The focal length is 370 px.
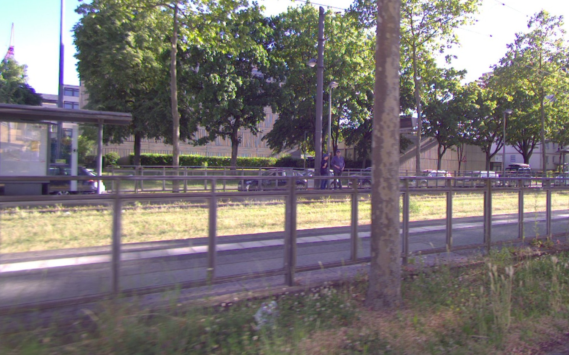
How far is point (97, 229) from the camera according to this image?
25.3ft

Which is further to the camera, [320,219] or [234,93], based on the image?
[234,93]

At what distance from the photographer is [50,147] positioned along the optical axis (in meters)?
12.6

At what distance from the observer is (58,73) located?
26300mm

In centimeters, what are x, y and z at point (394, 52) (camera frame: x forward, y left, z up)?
(294, -90, 99)

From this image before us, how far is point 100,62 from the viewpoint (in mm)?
33259

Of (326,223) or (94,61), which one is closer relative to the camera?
(326,223)

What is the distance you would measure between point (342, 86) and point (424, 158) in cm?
2207

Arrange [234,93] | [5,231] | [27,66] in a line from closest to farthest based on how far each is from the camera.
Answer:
[5,231], [234,93], [27,66]

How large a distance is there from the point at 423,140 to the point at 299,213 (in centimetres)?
4485

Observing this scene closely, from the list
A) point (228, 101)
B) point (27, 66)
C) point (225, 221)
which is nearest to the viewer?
point (225, 221)

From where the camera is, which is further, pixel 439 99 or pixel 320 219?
pixel 439 99

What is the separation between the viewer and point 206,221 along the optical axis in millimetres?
8634

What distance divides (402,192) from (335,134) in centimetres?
4514

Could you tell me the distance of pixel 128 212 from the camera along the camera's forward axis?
10393 millimetres

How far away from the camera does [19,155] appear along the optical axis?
1231 cm

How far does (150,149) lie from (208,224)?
1626 inches

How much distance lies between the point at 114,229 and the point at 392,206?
6.56 m

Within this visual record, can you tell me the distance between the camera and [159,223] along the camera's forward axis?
840 cm

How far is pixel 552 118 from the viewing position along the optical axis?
38.9 meters

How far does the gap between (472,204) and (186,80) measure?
29.1m

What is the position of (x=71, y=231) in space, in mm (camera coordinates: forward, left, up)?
(7654, 4065, -980)

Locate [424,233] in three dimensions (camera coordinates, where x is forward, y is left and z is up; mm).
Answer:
(5921, -2284, -880)
